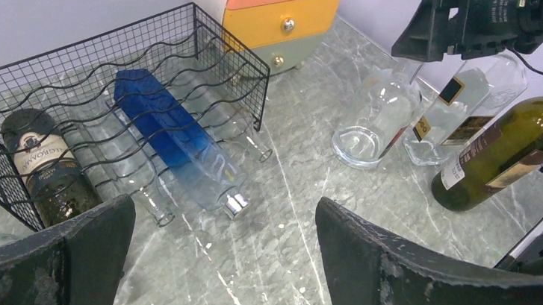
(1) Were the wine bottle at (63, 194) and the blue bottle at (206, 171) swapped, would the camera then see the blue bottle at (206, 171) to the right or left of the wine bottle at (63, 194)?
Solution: left
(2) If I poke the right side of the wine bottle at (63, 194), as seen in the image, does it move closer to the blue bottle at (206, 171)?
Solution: no
